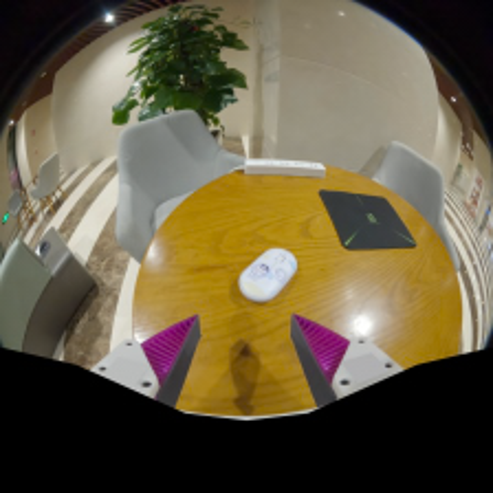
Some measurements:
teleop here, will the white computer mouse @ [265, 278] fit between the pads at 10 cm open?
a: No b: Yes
b
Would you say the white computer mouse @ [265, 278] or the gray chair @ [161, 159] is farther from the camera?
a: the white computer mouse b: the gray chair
b
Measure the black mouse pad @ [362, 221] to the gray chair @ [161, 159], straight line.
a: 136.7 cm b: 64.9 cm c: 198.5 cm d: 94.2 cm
d
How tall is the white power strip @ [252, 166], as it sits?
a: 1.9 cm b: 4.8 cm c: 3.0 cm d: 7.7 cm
c
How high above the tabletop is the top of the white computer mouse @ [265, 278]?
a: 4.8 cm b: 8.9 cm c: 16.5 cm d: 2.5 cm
d
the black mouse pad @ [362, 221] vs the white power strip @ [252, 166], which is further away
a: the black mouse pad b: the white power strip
b
